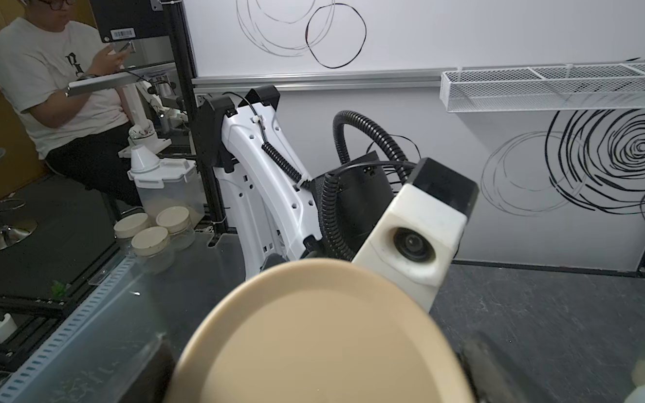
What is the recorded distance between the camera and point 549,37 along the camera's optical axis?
0.57 meters

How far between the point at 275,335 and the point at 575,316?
2.453 feet

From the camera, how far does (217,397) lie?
0.09m

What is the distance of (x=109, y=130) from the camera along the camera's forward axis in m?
1.55

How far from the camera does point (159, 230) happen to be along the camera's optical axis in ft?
2.58

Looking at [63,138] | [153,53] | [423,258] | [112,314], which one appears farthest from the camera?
[63,138]

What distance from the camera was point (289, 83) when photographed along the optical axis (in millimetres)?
675

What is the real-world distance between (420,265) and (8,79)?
1.86 metres

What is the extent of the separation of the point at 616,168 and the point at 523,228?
20.8 cm

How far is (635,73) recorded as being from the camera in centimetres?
53.5

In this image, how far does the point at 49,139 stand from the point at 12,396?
127.8cm

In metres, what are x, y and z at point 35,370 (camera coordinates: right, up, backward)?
(-0.510, -0.277, -0.605)

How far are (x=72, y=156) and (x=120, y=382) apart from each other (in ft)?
5.81

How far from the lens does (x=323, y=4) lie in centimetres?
60.4

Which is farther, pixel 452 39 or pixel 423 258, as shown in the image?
pixel 452 39

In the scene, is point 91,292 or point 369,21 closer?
point 369,21

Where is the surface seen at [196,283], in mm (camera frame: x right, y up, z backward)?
(-284, -170, -755)

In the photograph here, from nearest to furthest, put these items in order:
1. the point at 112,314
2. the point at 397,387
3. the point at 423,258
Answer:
the point at 397,387 < the point at 423,258 < the point at 112,314

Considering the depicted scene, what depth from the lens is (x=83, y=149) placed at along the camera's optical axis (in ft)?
4.78

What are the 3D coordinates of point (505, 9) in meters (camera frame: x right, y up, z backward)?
(0.331, 0.324, -0.563)

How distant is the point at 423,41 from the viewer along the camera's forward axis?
609 mm

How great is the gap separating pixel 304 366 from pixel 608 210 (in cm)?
88.7

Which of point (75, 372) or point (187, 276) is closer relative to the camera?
point (75, 372)
